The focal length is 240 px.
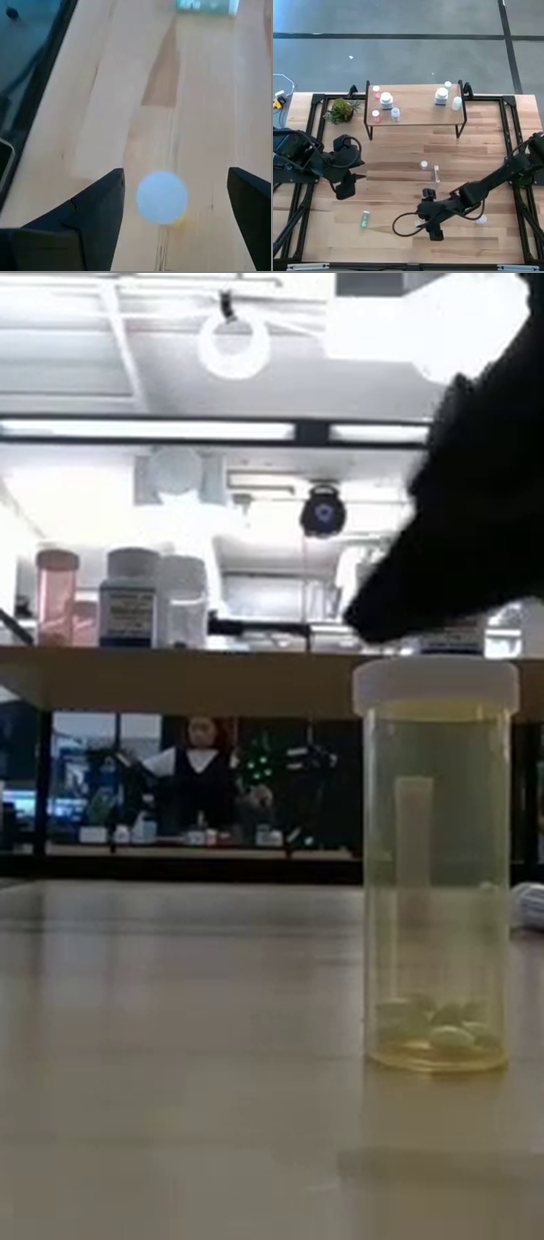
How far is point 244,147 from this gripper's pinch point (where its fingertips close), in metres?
0.102

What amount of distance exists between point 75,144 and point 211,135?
0.385 feet

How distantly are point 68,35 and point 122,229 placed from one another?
8.65 inches

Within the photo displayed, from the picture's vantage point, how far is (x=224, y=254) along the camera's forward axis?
158 mm

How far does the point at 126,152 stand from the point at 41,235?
16.1 centimetres

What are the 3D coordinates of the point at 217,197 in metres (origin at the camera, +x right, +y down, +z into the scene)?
(0.060, 0.046, 0.174)

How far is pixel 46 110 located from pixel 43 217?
0.630 feet

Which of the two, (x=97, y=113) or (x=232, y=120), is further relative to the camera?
(x=97, y=113)

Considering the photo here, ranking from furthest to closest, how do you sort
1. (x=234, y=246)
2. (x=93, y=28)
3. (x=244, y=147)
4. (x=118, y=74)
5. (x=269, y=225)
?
(x=93, y=28), (x=118, y=74), (x=244, y=147), (x=234, y=246), (x=269, y=225)

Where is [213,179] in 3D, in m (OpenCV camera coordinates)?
(0.059, 0.033, 0.180)

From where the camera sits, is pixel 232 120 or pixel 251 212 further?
pixel 232 120

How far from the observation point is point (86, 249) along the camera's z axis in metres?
0.063

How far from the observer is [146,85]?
0.230 metres

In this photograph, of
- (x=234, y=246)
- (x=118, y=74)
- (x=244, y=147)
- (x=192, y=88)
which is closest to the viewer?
(x=234, y=246)

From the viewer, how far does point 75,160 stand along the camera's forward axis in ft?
0.697

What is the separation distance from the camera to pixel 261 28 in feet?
0.753

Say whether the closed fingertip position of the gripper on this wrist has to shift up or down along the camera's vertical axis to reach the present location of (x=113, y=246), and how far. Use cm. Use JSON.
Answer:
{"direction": "down", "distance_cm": 2.1}

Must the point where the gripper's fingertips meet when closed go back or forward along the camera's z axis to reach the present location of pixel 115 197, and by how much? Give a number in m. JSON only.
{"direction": "back", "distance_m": 0.020}

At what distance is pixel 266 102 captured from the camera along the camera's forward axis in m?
0.197

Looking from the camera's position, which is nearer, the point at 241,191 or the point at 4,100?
the point at 241,191

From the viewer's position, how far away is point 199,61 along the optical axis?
22.9 cm

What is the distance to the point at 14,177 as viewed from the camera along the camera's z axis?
0.715ft

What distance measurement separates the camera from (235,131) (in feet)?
0.629

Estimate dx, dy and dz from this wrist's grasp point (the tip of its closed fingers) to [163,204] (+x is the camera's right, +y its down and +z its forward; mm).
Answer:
(-6, 16, 15)

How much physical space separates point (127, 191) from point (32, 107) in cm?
12.9

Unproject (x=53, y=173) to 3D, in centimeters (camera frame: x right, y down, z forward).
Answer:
(-6.8, 3.2, 21.2)

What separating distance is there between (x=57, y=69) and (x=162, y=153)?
0.485 feet
